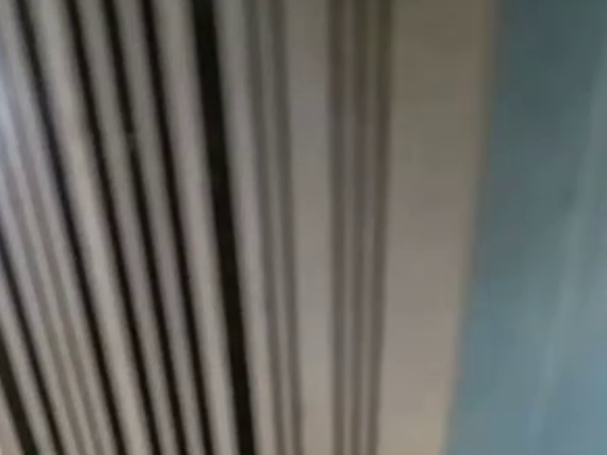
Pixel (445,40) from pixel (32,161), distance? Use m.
It comes to 0.029 m.
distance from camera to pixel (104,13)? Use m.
Pixel (104,13) sits about 0.043 m away.
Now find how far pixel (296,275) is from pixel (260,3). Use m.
Close to 0.019 m.
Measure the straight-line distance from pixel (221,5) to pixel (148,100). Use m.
~0.008 m
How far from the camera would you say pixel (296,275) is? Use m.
Depth: 0.049 m.
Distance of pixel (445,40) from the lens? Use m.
Around 0.045 m.
